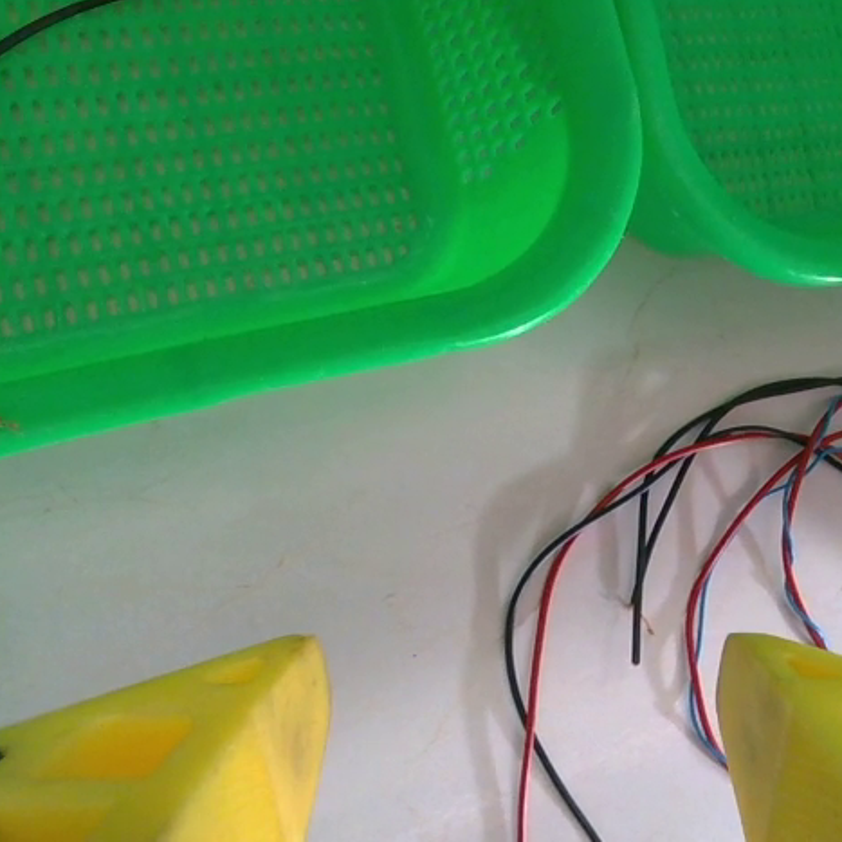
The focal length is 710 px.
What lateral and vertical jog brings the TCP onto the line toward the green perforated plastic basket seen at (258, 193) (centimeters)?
9.7 cm to the left, 3.0 cm up
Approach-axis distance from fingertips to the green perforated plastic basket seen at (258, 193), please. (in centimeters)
About 20.2 cm
